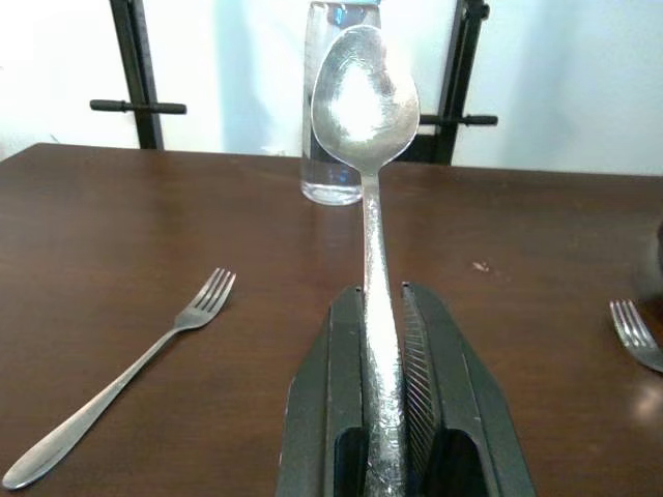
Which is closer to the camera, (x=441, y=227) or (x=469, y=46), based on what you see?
(x=441, y=227)

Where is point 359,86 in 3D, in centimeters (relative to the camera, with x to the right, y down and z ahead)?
(1.1, -5.3, 13.9)

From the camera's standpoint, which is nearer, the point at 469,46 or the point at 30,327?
the point at 30,327

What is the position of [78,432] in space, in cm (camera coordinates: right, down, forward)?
(-12.3, 9.3, 20.5)

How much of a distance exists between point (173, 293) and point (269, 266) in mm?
75

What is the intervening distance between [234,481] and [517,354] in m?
0.184

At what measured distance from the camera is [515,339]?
276mm

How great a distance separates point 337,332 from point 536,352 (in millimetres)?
232

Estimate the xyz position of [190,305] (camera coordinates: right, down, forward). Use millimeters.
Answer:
(-96, 43, 290)

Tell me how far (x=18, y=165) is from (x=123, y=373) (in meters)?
0.397

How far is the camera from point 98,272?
0.321 m

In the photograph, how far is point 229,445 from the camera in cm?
20.4

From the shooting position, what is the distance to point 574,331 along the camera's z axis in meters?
0.284

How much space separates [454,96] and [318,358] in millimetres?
1097

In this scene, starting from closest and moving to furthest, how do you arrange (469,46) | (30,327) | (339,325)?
(339,325), (30,327), (469,46)

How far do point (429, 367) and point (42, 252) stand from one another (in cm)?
36.7

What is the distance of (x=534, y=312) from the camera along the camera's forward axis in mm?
301

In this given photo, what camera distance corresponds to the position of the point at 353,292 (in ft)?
0.330

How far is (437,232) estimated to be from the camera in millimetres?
395

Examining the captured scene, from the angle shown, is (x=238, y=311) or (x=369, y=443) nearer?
(x=369, y=443)

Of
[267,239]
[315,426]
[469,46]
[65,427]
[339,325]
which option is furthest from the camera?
[469,46]

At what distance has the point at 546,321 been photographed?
29.2 cm

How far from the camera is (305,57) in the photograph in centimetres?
39.0
